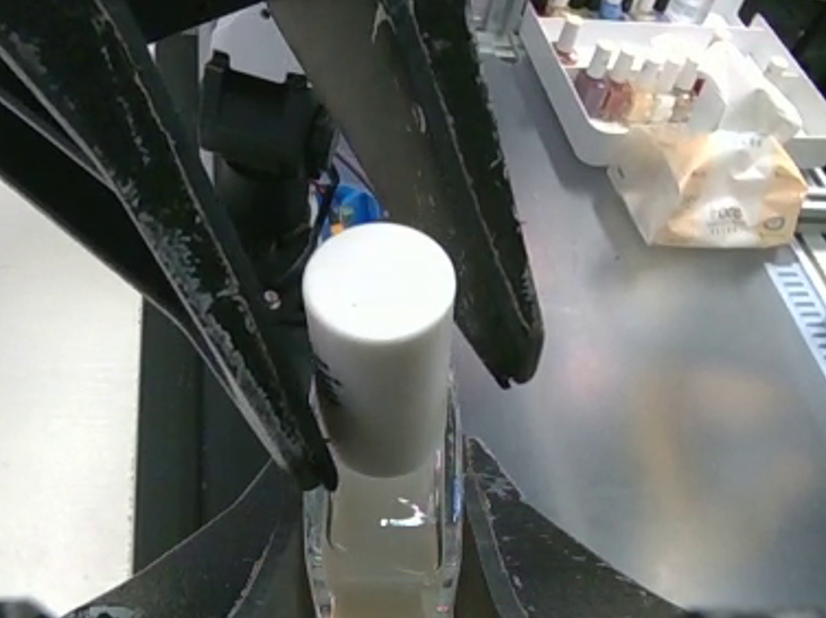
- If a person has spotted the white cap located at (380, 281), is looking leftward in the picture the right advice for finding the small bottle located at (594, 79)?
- No
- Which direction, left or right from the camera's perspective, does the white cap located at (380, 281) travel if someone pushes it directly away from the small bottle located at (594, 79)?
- Left
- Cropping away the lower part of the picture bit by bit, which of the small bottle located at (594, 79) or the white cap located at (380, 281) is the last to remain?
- The small bottle
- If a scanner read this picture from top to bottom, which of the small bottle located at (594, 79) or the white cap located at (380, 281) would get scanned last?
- The white cap
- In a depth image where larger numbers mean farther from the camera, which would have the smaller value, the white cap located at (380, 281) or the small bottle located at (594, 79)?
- The white cap
